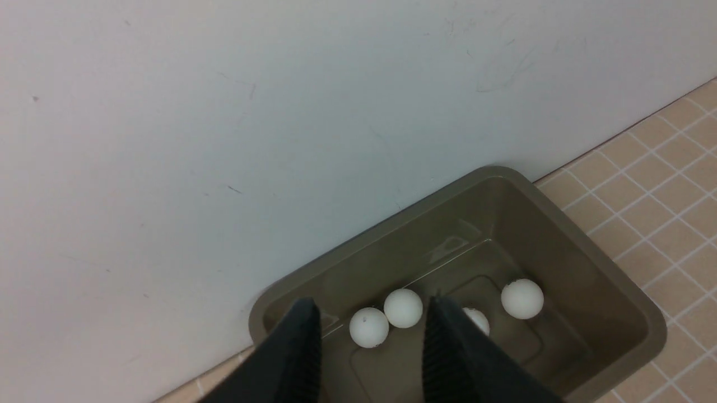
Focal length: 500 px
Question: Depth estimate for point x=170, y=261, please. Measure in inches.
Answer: It's about 15.5 in away.

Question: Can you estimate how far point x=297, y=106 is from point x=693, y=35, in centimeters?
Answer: Roughly 47.7 cm in a straight line.

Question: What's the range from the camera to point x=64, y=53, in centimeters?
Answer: 24.9 cm, roughly.

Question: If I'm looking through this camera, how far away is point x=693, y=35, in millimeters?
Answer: Around 559 mm.

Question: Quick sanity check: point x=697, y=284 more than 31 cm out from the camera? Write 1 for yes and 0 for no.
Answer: 1

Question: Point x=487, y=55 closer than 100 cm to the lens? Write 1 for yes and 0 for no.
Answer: 1

